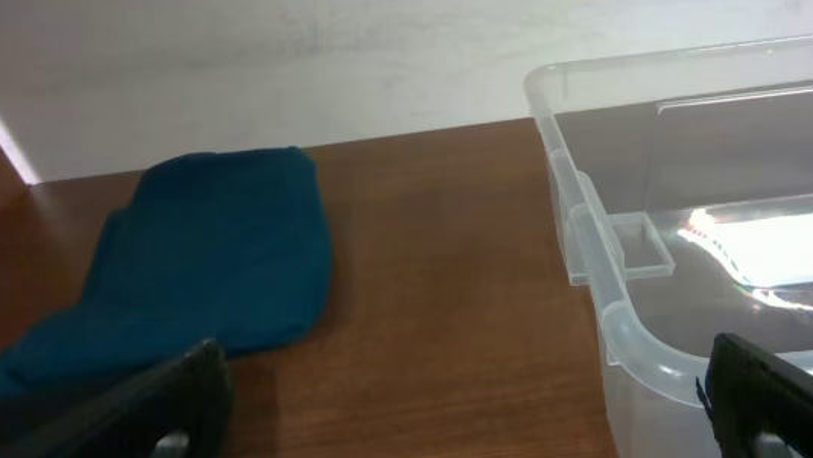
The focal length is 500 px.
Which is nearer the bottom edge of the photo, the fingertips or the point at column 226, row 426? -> The point at column 226, row 426 is nearer the bottom of the photo than the fingertips.
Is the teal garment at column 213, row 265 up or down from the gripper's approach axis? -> Move down.
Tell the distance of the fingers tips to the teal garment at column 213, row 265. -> 32.7 centimeters from the fingertips.
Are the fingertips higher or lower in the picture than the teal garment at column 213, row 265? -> In the picture, the fingertips appear lower than the teal garment at column 213, row 265.
